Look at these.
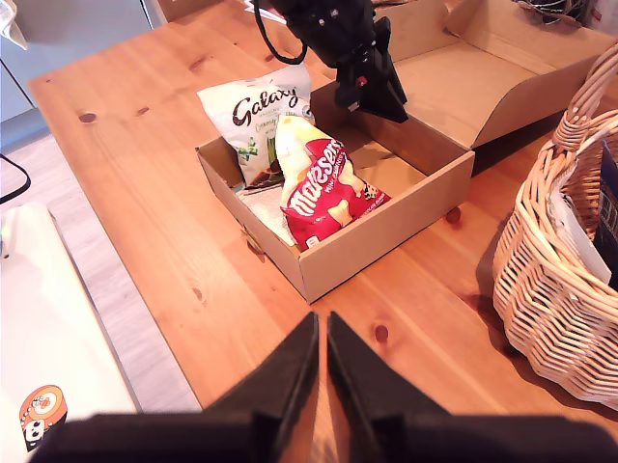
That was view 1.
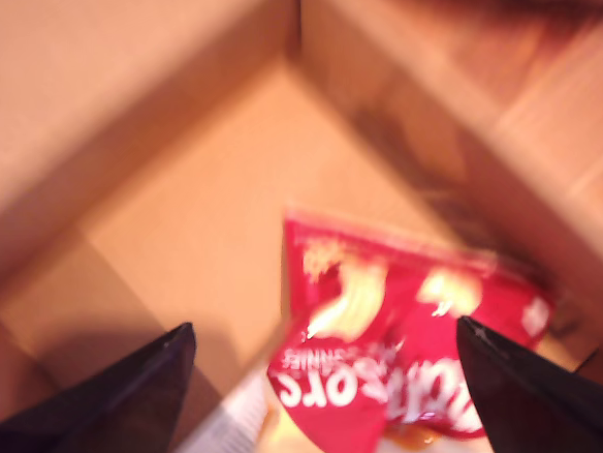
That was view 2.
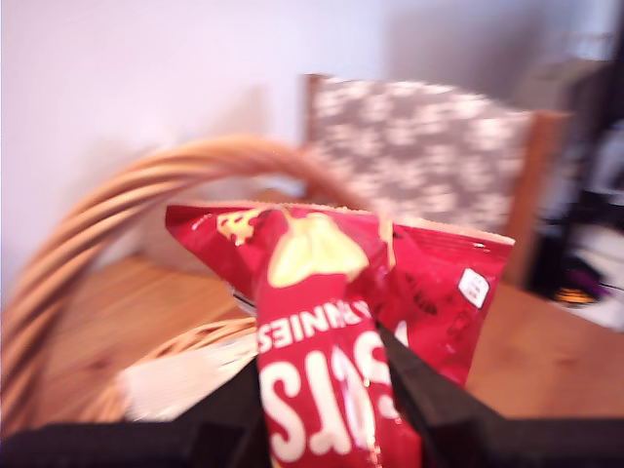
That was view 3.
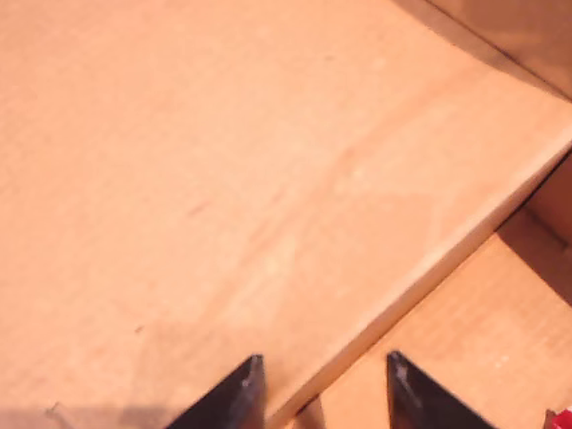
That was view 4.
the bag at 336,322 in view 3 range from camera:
9.1 centimetres.
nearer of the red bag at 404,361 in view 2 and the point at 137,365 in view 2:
The point at 137,365 in view 2.
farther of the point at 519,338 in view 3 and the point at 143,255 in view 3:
The point at 143,255 in view 3.
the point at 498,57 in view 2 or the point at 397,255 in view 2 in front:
The point at 397,255 in view 2.
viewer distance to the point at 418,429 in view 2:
14.4 centimetres.
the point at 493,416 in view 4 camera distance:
17.1 centimetres.
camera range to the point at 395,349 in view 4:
17.7 centimetres.
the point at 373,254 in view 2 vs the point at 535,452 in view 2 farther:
The point at 373,254 in view 2.
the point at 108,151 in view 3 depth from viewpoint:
51.4 centimetres.
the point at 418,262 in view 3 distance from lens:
14.4 centimetres.
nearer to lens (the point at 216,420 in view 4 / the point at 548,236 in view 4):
The point at 216,420 in view 4.
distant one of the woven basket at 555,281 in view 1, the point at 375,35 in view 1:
The point at 375,35 in view 1.
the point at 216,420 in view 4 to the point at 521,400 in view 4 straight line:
10.9 centimetres.
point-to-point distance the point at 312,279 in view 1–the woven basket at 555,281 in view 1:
18.5 centimetres.
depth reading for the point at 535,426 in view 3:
5.6 centimetres.
